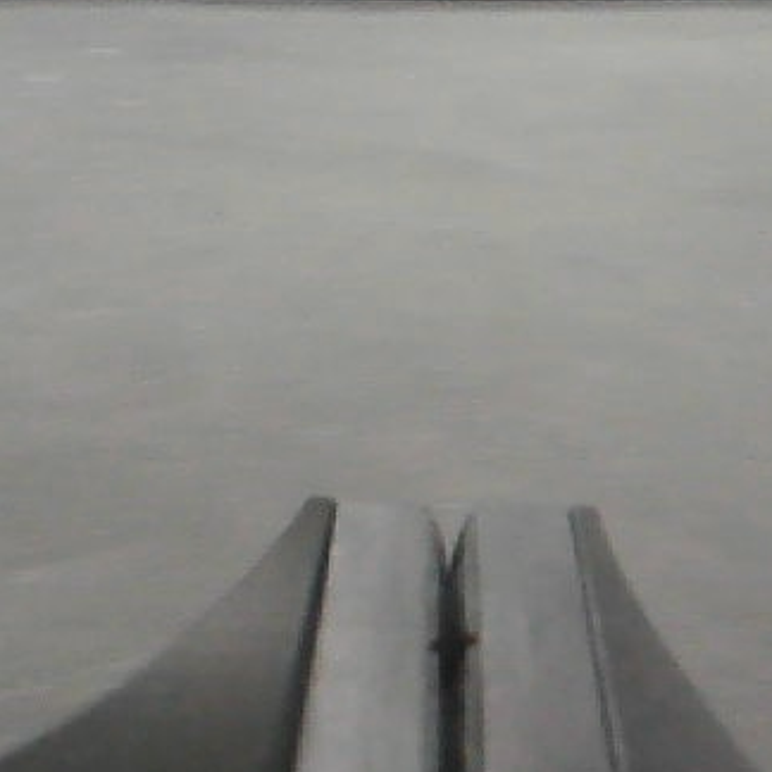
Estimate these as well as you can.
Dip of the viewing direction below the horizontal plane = 30°
